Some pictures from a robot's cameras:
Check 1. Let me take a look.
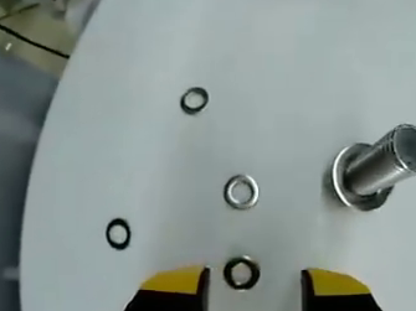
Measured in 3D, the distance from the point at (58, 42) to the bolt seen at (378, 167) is 1.777m.
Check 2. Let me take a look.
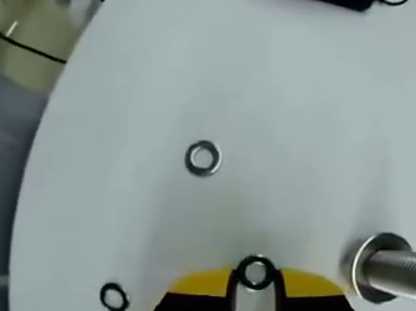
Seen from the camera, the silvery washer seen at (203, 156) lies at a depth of 0.142m.
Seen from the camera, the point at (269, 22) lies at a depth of 0.164m.
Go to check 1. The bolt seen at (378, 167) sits 0.086m from the camera.
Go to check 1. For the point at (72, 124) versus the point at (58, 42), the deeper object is the point at (58, 42).
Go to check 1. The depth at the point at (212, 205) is 0.145m.
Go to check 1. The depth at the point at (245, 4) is 0.187m.
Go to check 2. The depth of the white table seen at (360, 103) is 0.138m.
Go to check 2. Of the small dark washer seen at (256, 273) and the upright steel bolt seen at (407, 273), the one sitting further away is the small dark washer.
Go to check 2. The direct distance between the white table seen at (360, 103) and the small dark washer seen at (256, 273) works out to 0.116m.
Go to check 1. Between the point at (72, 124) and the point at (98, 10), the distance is 0.128m.
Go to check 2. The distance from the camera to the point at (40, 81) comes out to 1.229m.
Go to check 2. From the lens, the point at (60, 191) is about 0.150m away.
